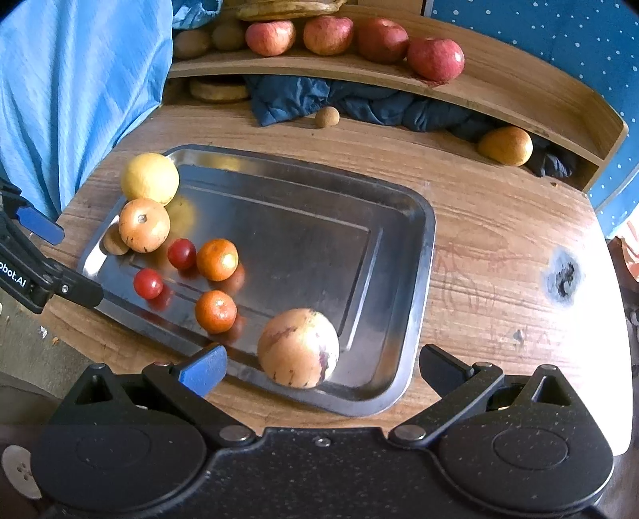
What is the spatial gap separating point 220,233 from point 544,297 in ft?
1.01

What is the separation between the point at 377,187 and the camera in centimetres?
26.6

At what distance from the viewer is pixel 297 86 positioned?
12.34 inches

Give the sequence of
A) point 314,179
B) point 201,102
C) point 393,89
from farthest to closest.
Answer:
point 201,102
point 393,89
point 314,179

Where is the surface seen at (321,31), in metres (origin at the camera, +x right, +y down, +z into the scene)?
(-0.003, -0.295, 0.275)

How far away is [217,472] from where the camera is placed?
43 mm

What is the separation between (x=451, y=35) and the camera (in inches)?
11.08

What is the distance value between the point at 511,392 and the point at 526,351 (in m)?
0.17

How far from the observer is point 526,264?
246mm

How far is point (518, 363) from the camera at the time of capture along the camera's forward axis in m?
0.20

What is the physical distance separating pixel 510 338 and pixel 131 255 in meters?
0.34

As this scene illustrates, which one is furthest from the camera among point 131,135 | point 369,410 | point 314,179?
point 131,135

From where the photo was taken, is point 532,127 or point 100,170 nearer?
point 532,127

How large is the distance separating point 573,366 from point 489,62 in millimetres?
399

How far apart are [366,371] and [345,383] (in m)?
0.02

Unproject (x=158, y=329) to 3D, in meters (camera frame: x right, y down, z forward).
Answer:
(-0.122, 0.041, 0.194)

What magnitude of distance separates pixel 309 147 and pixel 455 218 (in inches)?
6.90

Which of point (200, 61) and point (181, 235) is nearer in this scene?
point (181, 235)

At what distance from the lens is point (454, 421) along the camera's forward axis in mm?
60

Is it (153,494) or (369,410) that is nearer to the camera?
(153,494)

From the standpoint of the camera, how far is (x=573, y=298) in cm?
22.7

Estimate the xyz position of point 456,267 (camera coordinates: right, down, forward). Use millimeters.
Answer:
(115, -6, 242)

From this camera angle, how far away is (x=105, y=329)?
20.1cm
